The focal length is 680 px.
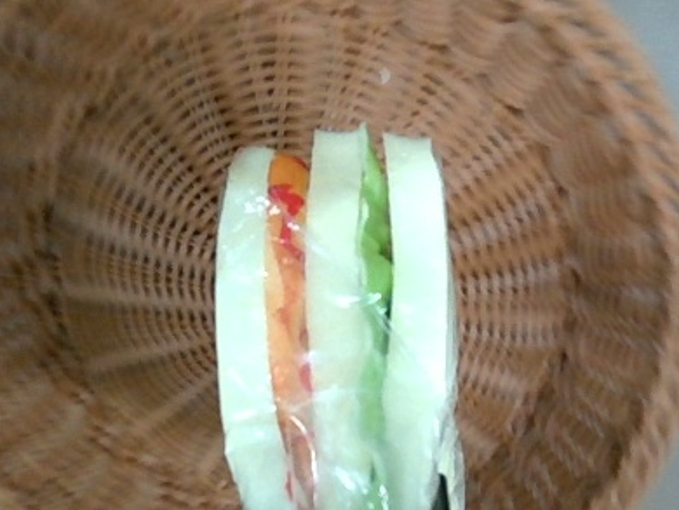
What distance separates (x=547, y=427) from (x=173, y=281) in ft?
0.554

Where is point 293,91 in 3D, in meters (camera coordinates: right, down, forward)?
(-0.017, -0.062, 0.264)

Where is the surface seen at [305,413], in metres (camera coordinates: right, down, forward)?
(-0.006, 0.030, 0.128)

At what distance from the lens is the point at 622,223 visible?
0.763ft

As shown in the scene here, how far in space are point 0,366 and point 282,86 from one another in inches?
6.33

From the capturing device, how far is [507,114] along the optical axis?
9.97 inches

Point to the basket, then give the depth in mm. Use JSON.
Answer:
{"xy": [54, 211], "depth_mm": 288}

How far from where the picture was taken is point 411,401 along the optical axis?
0.128 m

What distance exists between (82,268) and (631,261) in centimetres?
21.9

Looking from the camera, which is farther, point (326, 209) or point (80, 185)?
point (80, 185)

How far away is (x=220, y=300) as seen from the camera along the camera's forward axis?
13.4 centimetres

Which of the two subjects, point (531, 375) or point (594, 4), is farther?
point (531, 375)

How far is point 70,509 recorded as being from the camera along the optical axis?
0.948ft

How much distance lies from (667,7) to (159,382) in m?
0.258

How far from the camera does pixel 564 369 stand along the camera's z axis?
0.272 metres

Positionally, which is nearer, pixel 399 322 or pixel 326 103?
pixel 399 322

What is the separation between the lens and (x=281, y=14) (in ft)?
0.836

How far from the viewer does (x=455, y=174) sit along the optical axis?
256 mm
